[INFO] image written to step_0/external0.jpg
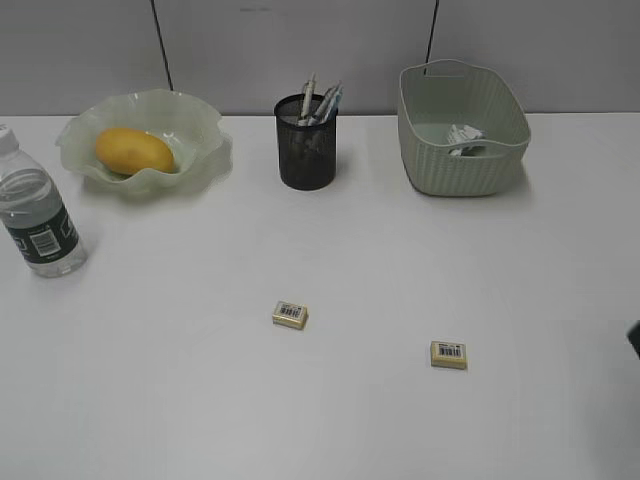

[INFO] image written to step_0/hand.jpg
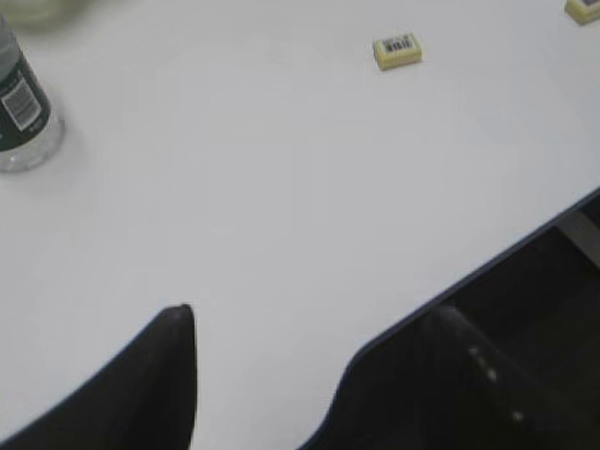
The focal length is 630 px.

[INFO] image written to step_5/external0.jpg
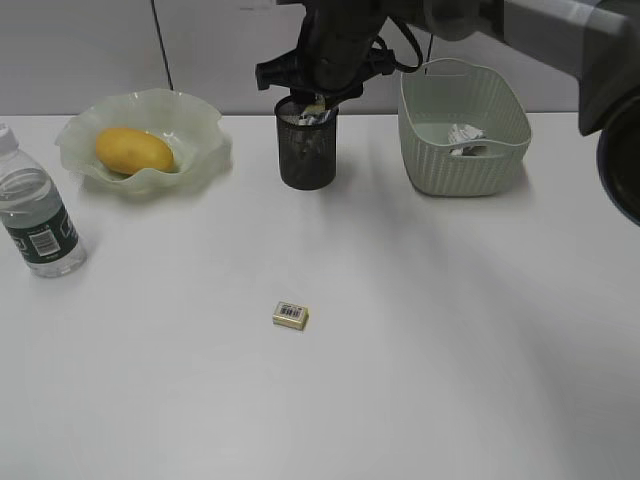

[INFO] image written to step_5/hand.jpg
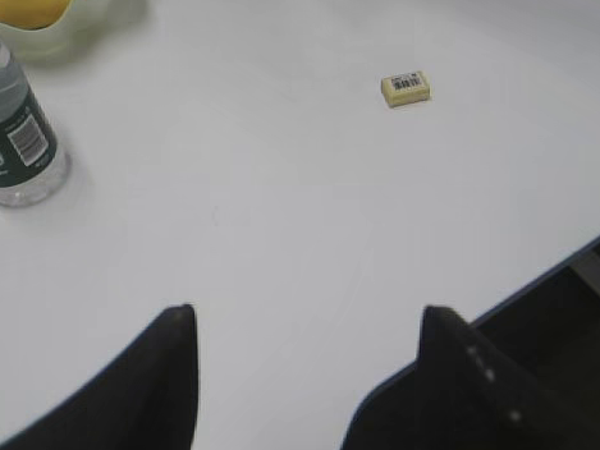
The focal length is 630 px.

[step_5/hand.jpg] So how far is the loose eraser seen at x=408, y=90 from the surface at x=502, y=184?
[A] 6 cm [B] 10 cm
B

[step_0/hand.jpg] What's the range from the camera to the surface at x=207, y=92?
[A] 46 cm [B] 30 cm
A

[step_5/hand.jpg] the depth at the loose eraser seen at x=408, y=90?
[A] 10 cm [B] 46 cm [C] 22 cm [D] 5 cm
B

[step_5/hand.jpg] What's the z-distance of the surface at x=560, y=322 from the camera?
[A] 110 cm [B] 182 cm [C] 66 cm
A

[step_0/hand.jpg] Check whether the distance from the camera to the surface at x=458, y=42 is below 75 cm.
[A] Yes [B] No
A

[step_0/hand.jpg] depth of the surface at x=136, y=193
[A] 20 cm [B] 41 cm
B

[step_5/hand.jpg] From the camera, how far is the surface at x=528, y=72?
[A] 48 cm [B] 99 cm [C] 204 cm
A

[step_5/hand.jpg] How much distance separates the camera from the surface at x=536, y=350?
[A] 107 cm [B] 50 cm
A

